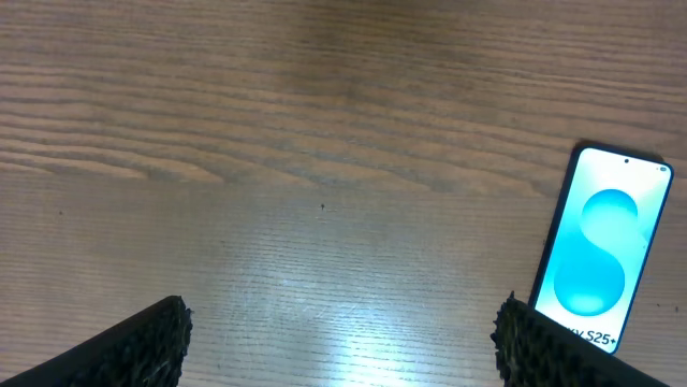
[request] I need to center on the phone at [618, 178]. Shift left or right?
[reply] right
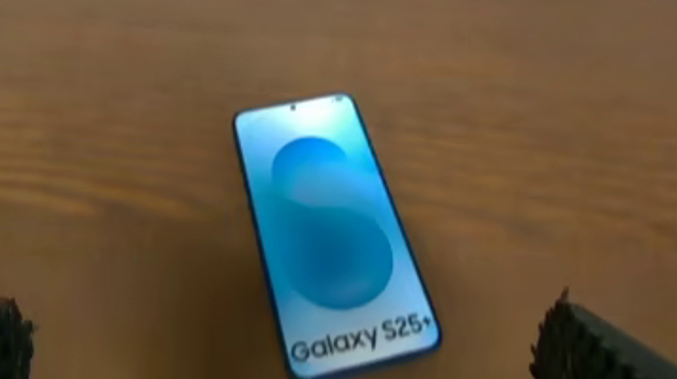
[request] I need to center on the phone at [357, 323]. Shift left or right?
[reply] right
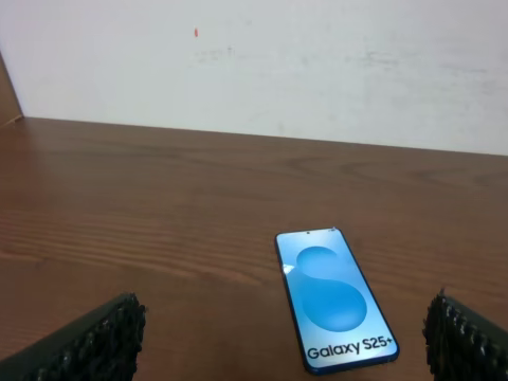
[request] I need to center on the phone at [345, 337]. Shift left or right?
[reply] right
